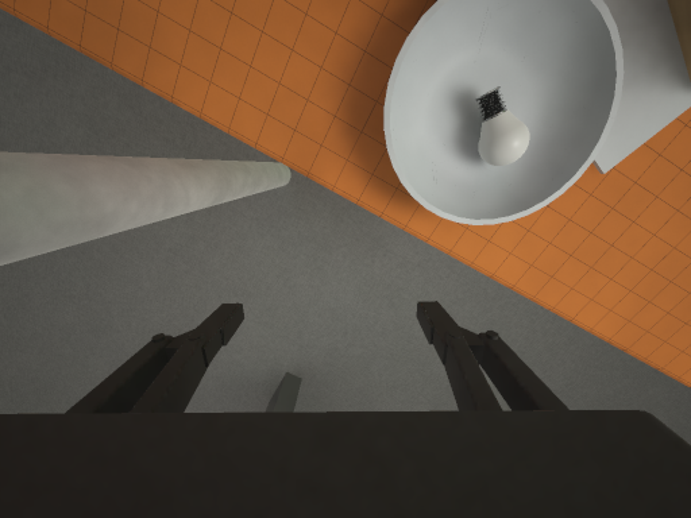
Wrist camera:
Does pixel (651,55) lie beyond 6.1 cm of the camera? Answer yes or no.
yes

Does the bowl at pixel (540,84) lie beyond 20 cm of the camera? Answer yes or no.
no

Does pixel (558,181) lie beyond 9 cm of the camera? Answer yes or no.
yes

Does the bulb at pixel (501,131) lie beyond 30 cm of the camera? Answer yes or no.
no

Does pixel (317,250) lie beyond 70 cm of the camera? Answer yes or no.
yes

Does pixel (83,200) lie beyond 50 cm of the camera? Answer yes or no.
no

